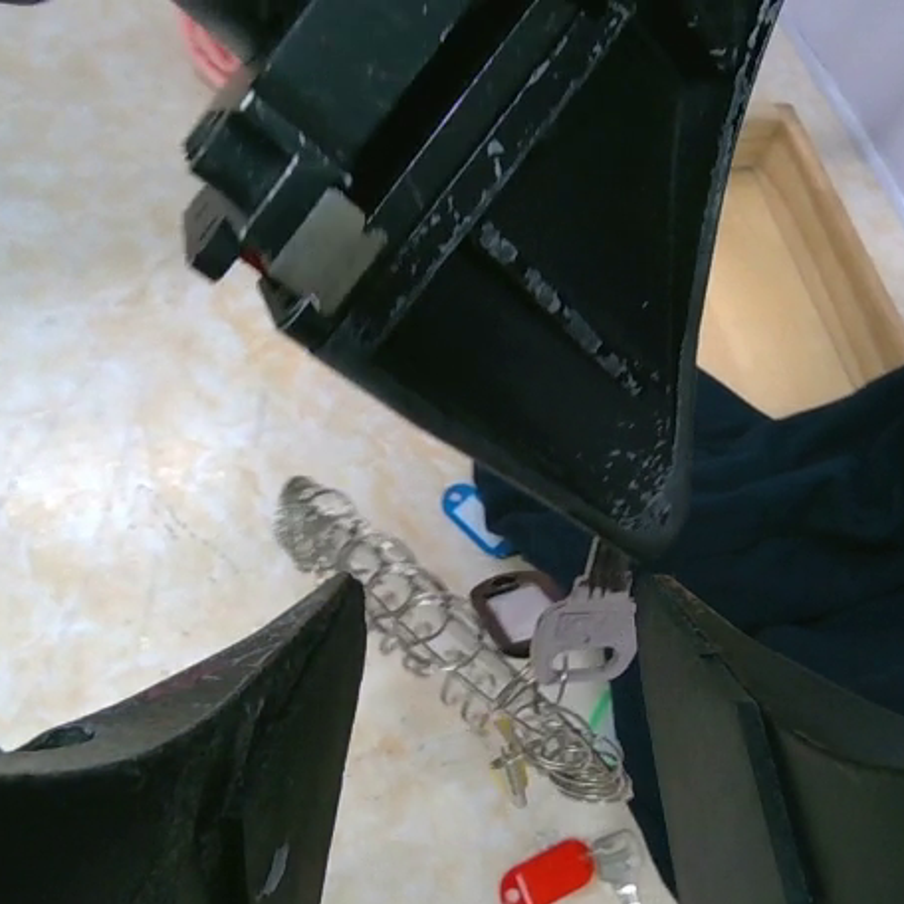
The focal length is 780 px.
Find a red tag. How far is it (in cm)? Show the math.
Location: (550, 877)
Endpoints: (502, 902), (591, 854)
Size in the image = sqrt((591 - 502)**2 + (902 - 854)**2) = 101 px
Physical size ~ 4.7 cm
Depth = focal length * physical size / size in the image = 780 * 4.7 / 101 = 36.3 cm
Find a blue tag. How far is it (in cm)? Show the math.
Location: (460, 504)
Endpoints: (451, 486), (496, 558)
Size in the image = sqrt((496 - 451)**2 + (558 - 486)**2) = 85 px
Physical size ~ 4.7 cm
Depth = focal length * physical size / size in the image = 780 * 4.7 / 85 = 43.1 cm
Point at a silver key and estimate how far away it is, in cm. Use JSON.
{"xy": [593, 619], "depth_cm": 15.1}
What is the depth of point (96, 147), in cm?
46.6
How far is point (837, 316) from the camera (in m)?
0.53
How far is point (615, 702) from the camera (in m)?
0.35
